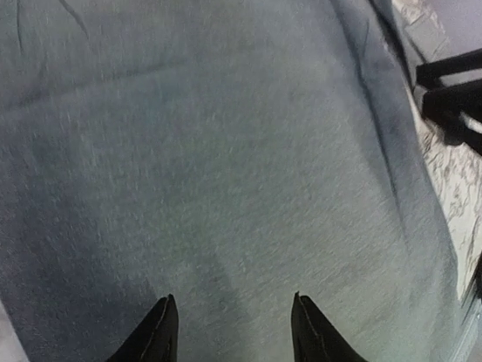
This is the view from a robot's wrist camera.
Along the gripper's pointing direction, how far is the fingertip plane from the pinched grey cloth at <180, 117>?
Approx. 70 mm.
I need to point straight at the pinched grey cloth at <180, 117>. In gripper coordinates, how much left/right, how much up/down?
Left: 25 mm and up: 48 mm.
